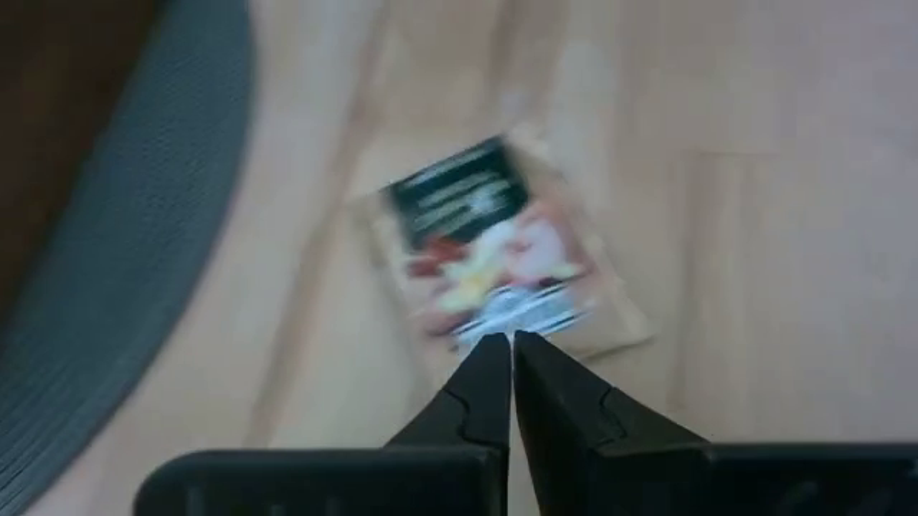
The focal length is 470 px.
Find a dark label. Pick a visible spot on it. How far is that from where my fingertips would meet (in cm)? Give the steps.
Where the fingertips would meet: at (506, 343), depth ≈ 11.0 cm
Dark label: at (464, 194), depth ≈ 14.7 cm
Ahead = object depth - fingertip depth = 14.7 - 11.0 = 3.7 cm
Right of the fingertips ≈ -1.0 cm
Down from the fingertips ≈ -4.1 cm
Distance = √(ahead² + right² + down²) = √(3.7² + (-1.0)² + (-4.1)²) = 5.6 cm
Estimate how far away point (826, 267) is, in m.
0.12
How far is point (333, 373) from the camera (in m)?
0.14
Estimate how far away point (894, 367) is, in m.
0.11
